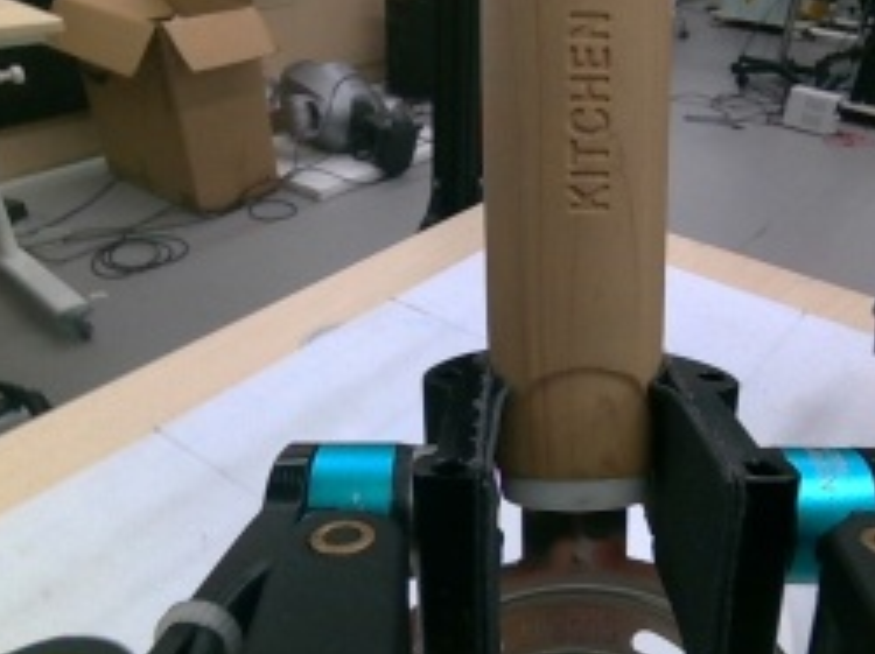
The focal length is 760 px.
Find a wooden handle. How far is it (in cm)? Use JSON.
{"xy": [575, 33], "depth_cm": 8.8}
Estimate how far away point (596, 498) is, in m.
0.101
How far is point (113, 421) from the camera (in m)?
0.450
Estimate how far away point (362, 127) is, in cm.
243.4
